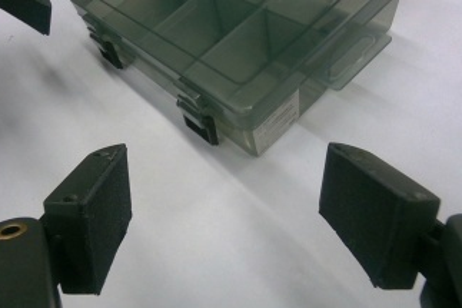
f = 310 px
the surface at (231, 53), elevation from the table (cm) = 4.4
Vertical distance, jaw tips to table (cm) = 5.8
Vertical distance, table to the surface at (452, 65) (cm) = 0.0
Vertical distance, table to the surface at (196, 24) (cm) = 2.7
